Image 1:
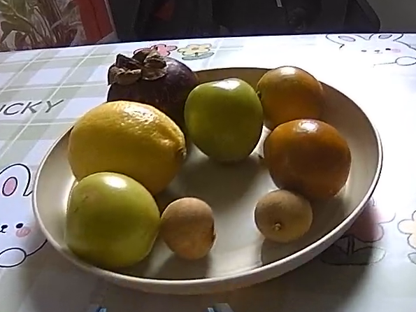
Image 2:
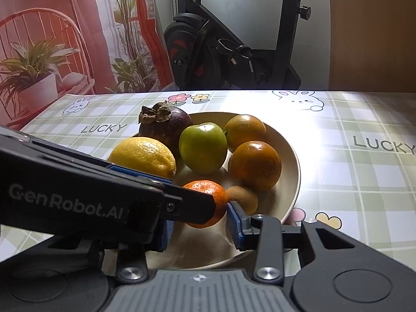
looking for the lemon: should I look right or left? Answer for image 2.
left
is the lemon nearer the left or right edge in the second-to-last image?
left
